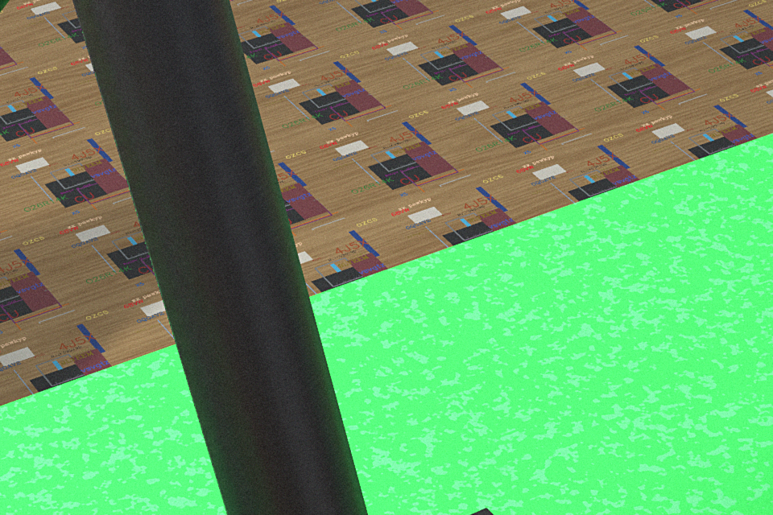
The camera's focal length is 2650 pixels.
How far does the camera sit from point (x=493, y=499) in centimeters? 157.6 cm
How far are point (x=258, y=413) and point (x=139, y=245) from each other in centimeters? 204.1 cm
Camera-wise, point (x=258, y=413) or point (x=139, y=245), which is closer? point (x=258, y=413)
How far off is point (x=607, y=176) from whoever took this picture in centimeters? 319.7 cm
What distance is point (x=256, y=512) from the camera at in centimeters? 110.1 cm
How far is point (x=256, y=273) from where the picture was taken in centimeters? 104.9 cm
